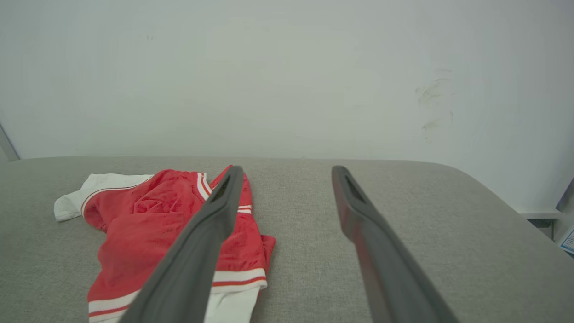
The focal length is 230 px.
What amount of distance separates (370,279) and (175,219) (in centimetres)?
21.8

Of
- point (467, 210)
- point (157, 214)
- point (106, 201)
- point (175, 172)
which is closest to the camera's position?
point (157, 214)

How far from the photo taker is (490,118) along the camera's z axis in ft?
1.97

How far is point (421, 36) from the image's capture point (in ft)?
1.72

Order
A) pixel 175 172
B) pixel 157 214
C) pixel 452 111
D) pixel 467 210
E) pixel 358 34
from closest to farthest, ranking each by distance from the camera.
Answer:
pixel 157 214, pixel 467 210, pixel 175 172, pixel 358 34, pixel 452 111

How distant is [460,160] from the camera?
65.9 centimetres

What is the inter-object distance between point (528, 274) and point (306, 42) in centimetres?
56.5

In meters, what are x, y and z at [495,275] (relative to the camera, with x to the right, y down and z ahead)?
(0.222, 0.121, 0.229)

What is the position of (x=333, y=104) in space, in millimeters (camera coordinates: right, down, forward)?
(125, -155, 607)

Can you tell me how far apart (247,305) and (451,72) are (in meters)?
0.68

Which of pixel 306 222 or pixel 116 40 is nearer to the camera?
pixel 306 222

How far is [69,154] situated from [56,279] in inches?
29.35

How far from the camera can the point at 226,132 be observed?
661mm

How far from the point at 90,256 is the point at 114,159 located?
32.4 cm

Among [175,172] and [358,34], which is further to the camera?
[358,34]

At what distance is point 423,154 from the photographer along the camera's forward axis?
65.5cm

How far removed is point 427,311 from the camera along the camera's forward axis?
0.169ft

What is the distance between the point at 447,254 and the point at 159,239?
0.31 m

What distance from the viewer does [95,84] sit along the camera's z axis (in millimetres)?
621

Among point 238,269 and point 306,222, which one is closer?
point 238,269

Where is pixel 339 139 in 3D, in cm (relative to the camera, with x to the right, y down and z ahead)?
(15.2, -6.5, 65.0)

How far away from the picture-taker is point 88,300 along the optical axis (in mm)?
186

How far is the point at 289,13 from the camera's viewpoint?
1.703ft
